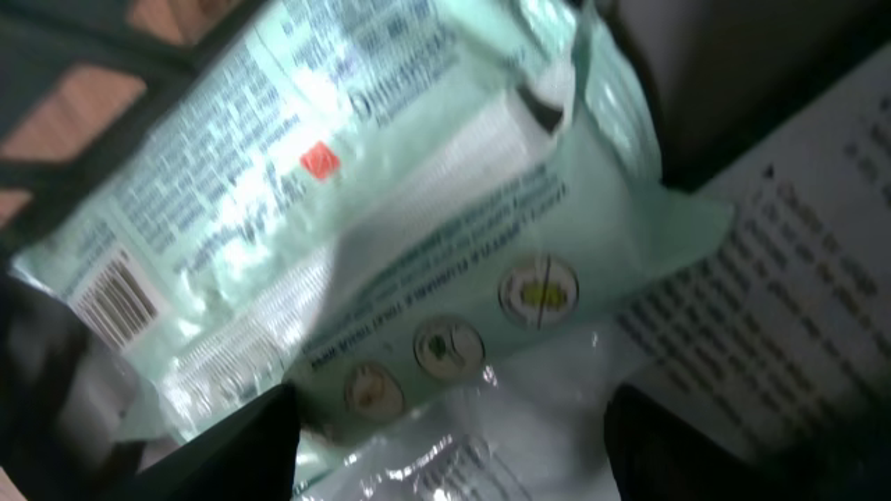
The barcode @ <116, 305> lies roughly 3 inches from the fingertips.
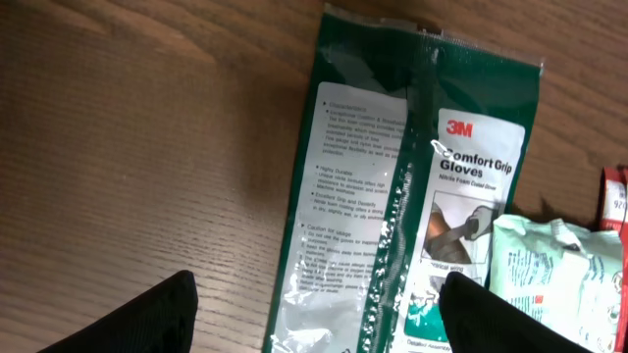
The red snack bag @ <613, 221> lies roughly 9 inches from the fingertips.
